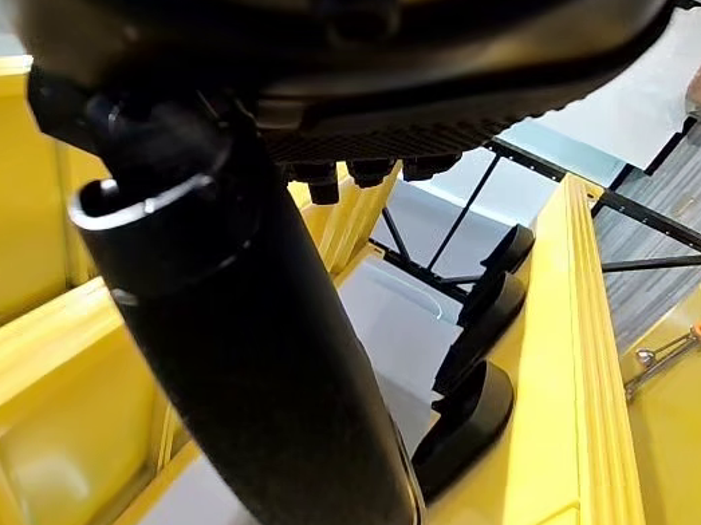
Seen from the camera, of the spot at (165, 372) and the spot at (674, 330) the further one is the spot at (674, 330).
Of the two, the spot at (378, 129) and the spot at (473, 443), the farther is the spot at (473, 443).
Relative to the camera, the spot at (536, 229) sits at a depth of 905 mm.
Relative to the spot at (252, 390), the spot at (690, 382) is further back by 729 mm.
As the crow flies, the spot at (674, 330) to the spot at (473, 443) is 682 mm.
The distance separating the spot at (536, 229) and the spot at (165, 372) is roughly 949 mm.
